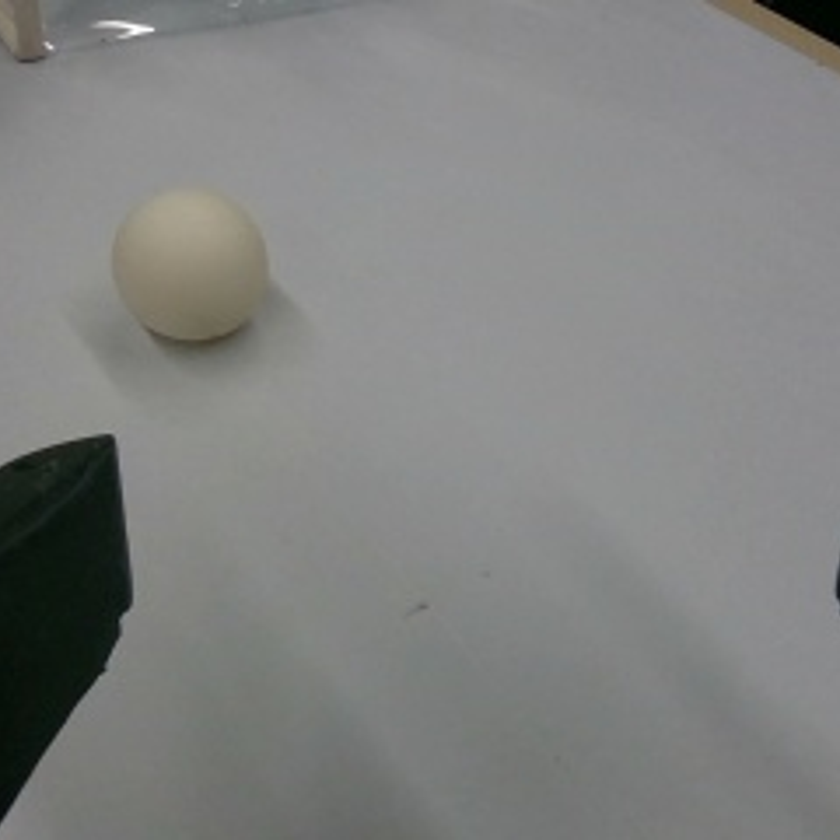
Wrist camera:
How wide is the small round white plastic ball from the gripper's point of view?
38 millimetres.
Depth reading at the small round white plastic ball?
186 millimetres.
